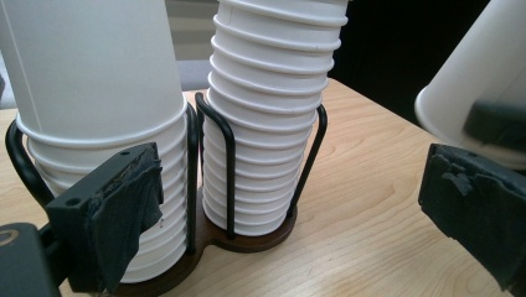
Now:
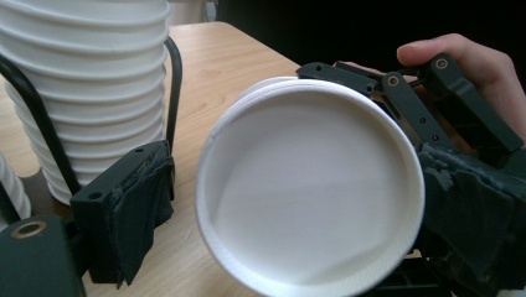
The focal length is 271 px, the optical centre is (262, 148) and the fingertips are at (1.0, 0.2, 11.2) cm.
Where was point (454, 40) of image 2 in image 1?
out of view
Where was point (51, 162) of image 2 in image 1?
[222, 192]
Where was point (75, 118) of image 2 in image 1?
[251, 158]
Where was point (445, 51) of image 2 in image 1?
out of view
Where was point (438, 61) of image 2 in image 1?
out of view
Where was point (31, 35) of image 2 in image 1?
[244, 100]
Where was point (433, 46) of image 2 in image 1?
out of view
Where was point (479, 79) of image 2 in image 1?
out of view
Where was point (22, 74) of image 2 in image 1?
[228, 125]
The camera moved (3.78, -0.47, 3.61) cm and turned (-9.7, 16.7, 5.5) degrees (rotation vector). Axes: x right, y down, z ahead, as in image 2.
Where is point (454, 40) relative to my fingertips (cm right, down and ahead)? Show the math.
In image 1: out of view, so can't triangulate
Estimated depth ≈ 13.3 cm
Right of the camera ≈ 9.6 cm
Down from the camera ≈ -5.4 cm
From the fingertips = (right, down, depth) - fingertips = (9.6, -5.4, 13.3) - (1.0, 0.2, 11.2) = (8.6, -5.6, 2.1) cm
Is that point where the fingertips would close? no
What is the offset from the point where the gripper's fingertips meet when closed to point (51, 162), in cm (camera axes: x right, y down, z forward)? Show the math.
In image 1: (222, 192)
Lens distortion: small
With the camera's turn undone = (222, 192) rotated by (9.7, -16.7, -5.5) degrees = (139, 155)
Disparity in x = 139 - 51 = 88 px
Pixels from centre = 139 - 262 = -123 px
Depth = (focal length · move right - pixels from centre · move ahead) / disparity = (271 · 3.78 - (-123) · 3.61) / 88 = (1024.38 - (-444.03)) / 88 = 1468.41 / 88 = 16.7 cm
Right of the camera ≈ -13.2 cm
Down from the camera ≈ 0.9 cm
From the fingertips = (right, down, depth) - fingertips = (-13.2, 0.9, 16.7) - (1.0, 0.2, 11.2) = (-14.2, 0.7, 5.5) cm
Is that point where the fingertips would close? no
